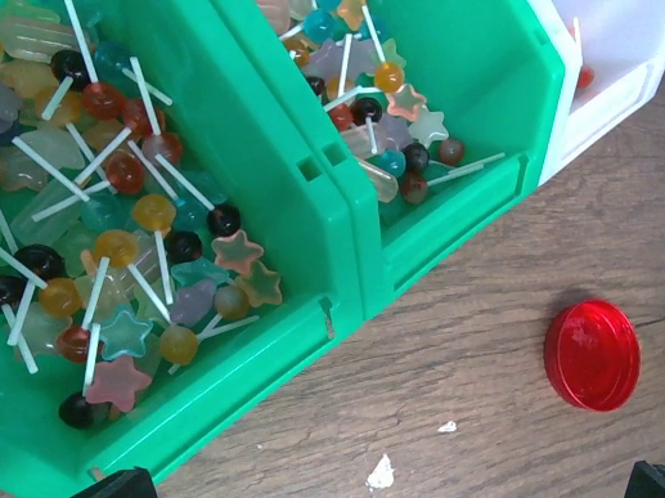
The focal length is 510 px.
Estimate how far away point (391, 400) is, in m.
0.246
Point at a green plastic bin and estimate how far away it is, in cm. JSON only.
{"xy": [233, 125], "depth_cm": 16.6}
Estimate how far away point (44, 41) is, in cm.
18.5
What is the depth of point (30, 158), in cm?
18.6
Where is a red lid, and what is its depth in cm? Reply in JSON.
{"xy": [591, 350], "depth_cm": 30.1}
